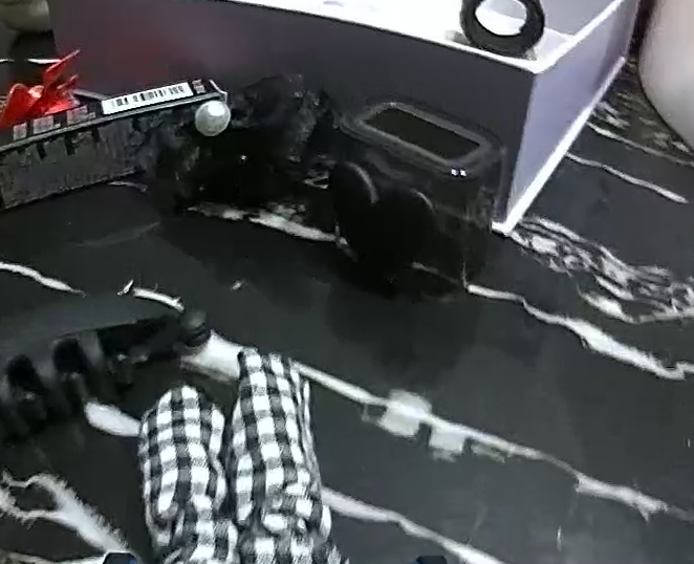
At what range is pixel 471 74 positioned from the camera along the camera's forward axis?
7.25 inches

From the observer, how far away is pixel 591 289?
194 millimetres

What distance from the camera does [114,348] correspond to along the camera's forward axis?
0.509 feet

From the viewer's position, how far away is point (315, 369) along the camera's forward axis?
0.539ft

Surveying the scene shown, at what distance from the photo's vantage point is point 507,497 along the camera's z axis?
13.9cm

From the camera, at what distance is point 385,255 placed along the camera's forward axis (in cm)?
17.6

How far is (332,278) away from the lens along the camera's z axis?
0.626 ft

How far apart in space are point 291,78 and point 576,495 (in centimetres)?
14.3

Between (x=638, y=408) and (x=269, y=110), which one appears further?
(x=269, y=110)

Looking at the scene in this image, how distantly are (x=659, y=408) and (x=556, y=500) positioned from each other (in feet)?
0.153

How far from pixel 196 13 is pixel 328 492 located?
0.179m

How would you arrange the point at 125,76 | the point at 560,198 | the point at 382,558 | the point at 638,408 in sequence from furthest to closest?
the point at 125,76, the point at 560,198, the point at 638,408, the point at 382,558

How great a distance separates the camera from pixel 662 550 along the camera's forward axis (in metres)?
0.129

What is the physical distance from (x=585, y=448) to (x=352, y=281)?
3.20 inches

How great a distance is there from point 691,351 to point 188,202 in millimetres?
170

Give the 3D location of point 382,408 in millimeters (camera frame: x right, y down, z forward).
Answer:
(9, 31, 156)

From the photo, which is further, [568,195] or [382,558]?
[568,195]

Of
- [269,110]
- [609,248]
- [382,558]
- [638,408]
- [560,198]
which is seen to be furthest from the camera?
[560,198]

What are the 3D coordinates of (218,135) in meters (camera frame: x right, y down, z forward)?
(-0.039, -0.046, 0.195)

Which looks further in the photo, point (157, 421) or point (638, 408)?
point (638, 408)

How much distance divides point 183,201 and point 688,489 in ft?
0.584

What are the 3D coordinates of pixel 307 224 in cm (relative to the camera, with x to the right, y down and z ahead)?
(-1.2, -1.9, 20.9)

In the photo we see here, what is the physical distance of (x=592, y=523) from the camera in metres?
0.134
